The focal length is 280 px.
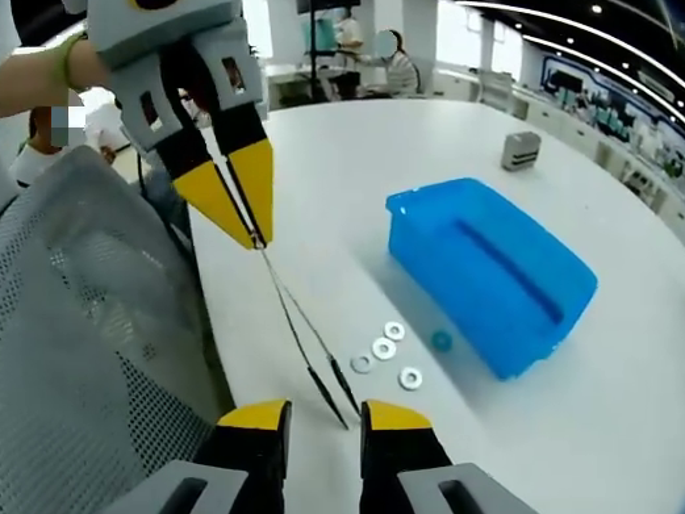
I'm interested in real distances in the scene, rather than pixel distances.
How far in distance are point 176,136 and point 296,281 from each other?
148 mm

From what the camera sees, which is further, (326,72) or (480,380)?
(326,72)

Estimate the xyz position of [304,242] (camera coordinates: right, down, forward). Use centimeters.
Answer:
(-3.5, -1.3, 25.7)

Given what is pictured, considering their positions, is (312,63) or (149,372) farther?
(312,63)

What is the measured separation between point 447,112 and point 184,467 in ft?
2.983

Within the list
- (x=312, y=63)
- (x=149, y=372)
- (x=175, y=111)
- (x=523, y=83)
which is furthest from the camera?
(x=523, y=83)

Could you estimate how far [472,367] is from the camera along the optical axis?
0.546 ft

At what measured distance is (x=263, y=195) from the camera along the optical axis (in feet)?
0.382

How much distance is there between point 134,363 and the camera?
0.120 m

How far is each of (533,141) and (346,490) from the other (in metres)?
0.564

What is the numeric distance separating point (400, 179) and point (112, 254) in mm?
334

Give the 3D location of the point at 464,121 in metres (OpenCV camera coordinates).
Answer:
(0.344, -0.376, 0.652)

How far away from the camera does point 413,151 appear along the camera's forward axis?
0.436 meters

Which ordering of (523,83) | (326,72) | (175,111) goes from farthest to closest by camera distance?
1. (523,83)
2. (326,72)
3. (175,111)

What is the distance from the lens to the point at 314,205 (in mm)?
303

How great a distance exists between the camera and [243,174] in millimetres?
111

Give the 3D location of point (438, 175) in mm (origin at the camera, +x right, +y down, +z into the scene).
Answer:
(140, -118, 373)

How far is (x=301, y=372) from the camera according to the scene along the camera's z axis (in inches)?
6.46

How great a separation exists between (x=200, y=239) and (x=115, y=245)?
108 mm

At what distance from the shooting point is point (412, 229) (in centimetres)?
20.2

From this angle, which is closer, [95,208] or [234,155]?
[234,155]

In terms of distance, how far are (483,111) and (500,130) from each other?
0.281 metres

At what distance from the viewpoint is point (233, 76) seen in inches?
4.12
